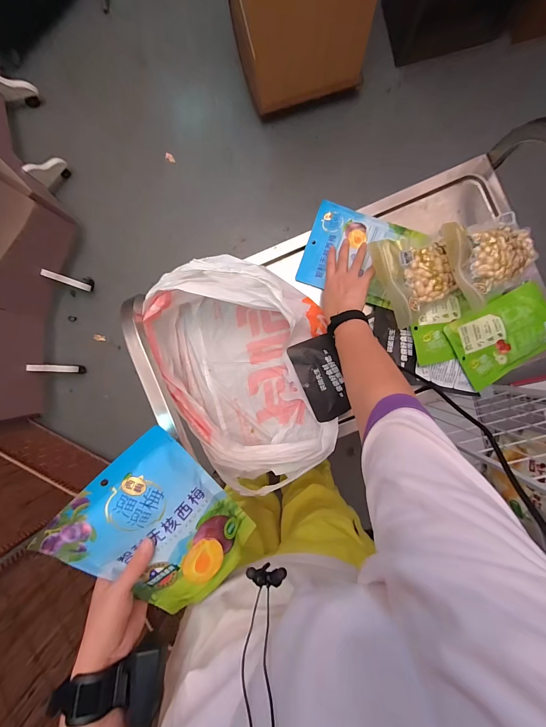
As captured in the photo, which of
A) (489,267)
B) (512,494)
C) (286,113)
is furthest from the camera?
(286,113)

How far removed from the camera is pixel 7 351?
3.901 feet

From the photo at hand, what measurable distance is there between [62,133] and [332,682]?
2.10m

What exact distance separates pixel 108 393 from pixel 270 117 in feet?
4.79

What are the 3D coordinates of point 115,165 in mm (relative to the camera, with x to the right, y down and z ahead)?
(-751, -944, 1405)

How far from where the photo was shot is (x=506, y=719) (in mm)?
120

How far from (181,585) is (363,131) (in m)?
1.75

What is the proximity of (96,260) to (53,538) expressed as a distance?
1415mm

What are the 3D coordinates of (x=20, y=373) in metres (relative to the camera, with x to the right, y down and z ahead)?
(-1.076, 0.041, 1.262)

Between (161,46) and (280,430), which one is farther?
(161,46)

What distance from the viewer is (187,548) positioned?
1.174 ft

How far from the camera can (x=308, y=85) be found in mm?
1153

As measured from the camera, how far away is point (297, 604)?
26.1 centimetres

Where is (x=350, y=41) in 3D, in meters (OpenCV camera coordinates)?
(0.278, -1.151, 1.057)

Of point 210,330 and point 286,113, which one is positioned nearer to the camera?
point 210,330

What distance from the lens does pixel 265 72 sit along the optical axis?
3.749 feet

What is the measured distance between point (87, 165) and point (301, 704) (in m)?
1.91

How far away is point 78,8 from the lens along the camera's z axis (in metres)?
1.43

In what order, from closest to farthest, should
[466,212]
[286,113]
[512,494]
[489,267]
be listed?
[489,267] → [512,494] → [466,212] → [286,113]

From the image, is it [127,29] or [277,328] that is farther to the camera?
[127,29]

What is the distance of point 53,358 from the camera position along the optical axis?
1.41m

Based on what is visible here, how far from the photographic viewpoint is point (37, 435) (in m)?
1.37

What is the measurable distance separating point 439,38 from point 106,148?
1.59 meters
